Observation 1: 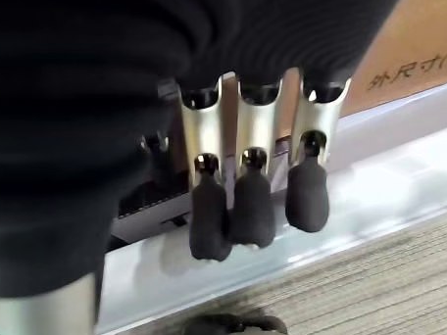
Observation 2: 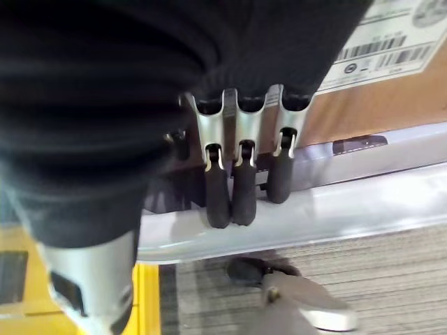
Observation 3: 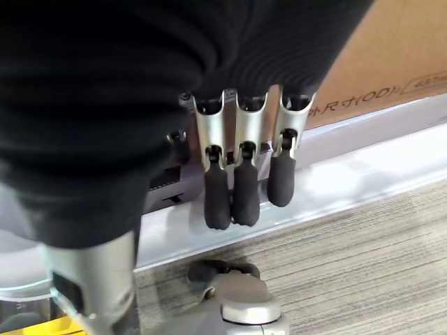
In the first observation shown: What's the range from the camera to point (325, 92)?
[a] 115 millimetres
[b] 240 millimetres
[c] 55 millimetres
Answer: [a] 115 millimetres
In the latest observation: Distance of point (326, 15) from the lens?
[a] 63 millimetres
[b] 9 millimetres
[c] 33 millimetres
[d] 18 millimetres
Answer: [a] 63 millimetres
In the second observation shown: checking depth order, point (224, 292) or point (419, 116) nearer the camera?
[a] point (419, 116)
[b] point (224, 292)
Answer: [a] point (419, 116)
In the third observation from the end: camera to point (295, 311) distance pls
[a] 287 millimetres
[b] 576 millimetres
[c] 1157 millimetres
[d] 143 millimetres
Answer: [b] 576 millimetres
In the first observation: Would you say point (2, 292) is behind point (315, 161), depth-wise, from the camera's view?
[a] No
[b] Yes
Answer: [a] No
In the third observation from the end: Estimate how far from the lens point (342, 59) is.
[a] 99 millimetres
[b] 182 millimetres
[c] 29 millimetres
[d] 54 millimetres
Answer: [a] 99 millimetres
